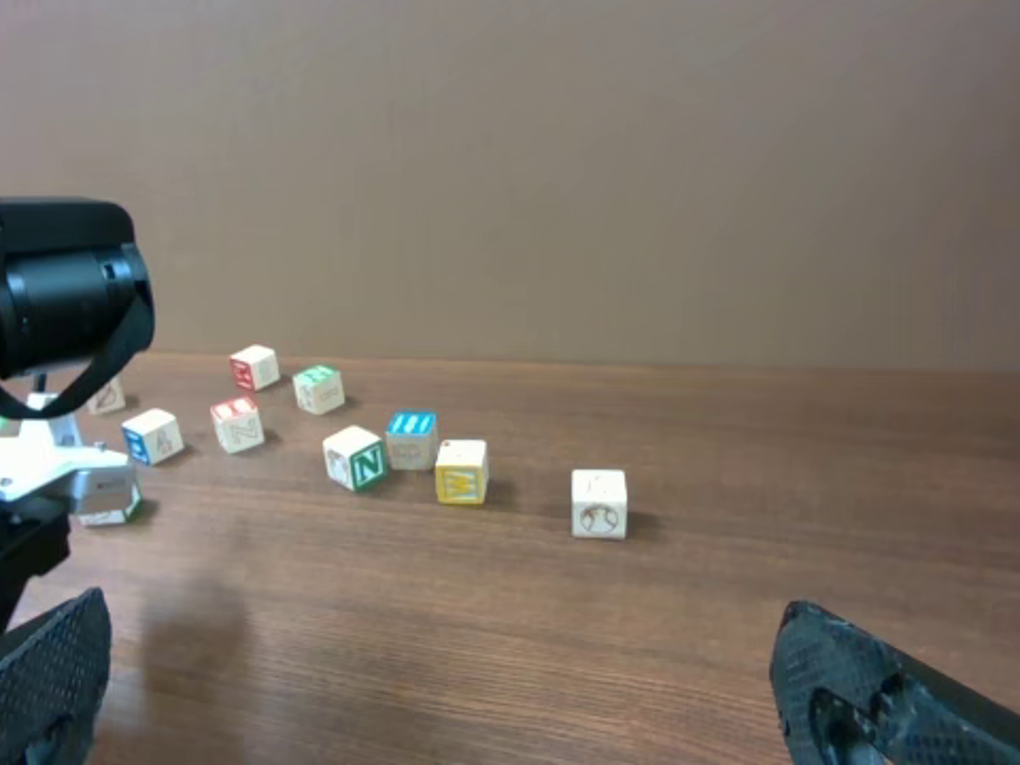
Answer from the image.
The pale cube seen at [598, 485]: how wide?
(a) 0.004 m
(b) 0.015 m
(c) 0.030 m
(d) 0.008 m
(c)
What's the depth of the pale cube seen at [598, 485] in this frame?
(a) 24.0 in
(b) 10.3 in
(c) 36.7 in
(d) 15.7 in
(d)
